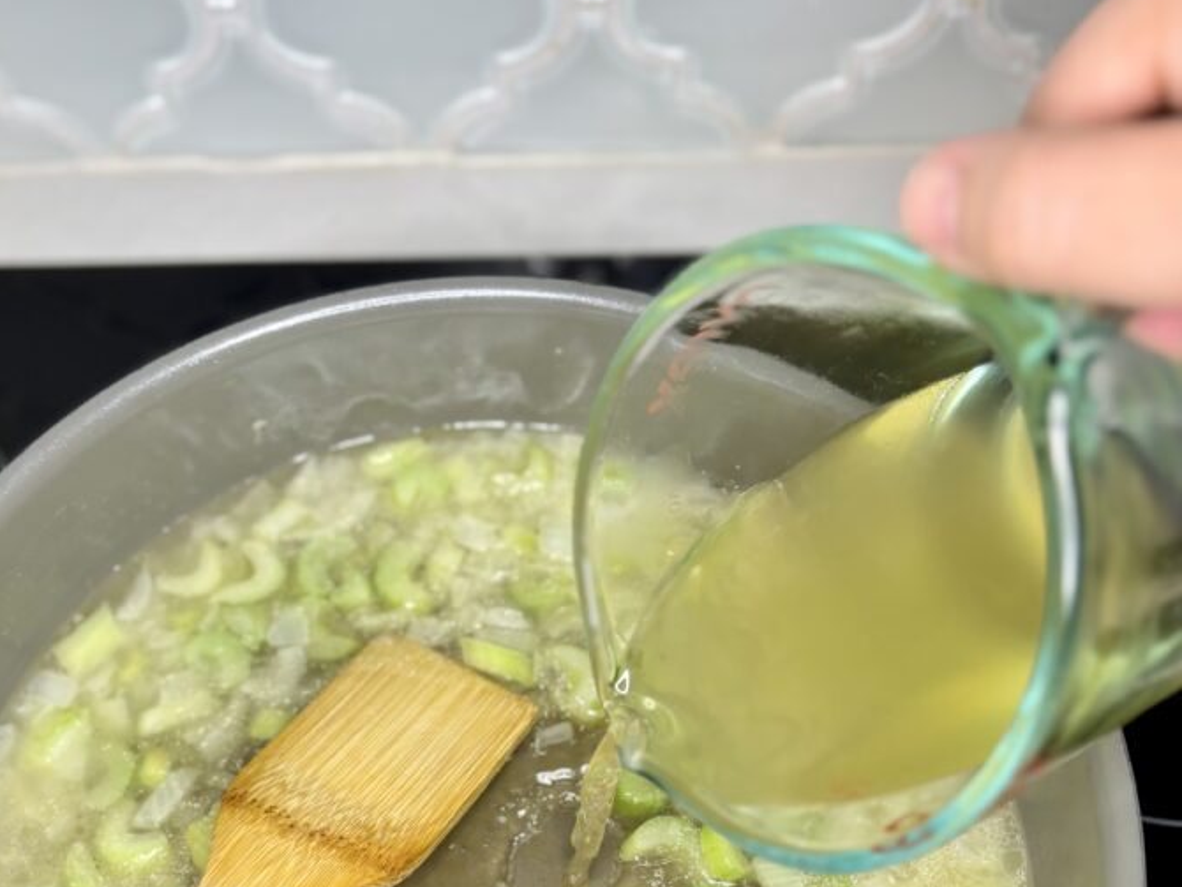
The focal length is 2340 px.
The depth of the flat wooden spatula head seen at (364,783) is 51 cm.
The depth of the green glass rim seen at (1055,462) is 36 cm.
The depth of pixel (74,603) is 56 cm.
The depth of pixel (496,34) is 55 cm.
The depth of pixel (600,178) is 59 cm.
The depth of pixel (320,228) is 58 cm.
